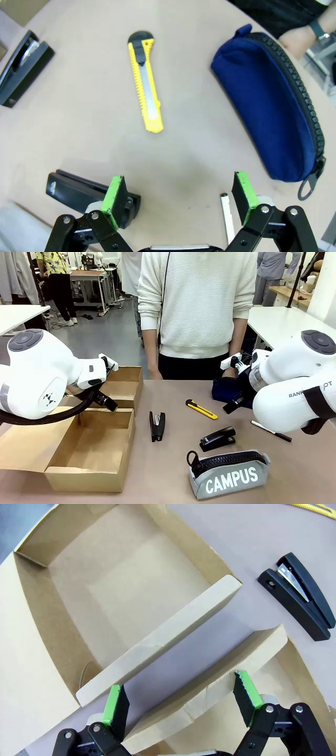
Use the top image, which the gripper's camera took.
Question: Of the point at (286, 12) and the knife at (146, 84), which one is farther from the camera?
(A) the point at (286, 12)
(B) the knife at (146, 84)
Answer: (A)

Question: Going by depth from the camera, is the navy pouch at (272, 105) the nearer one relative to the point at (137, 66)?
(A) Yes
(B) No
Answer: (A)

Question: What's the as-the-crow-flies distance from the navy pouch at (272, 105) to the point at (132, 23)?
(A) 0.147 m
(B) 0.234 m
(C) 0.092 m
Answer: (B)

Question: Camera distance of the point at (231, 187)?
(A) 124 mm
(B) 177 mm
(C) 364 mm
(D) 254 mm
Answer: (D)

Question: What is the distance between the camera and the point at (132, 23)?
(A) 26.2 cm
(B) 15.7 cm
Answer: (A)

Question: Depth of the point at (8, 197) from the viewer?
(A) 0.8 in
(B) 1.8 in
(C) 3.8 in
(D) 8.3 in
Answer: (D)

